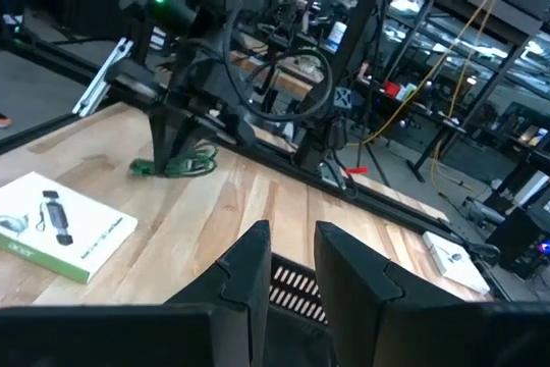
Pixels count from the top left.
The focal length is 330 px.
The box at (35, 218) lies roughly 10.9 inches from the fingertips.
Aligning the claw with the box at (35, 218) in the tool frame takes 8.4 inches to the left and 3.0 inches down.
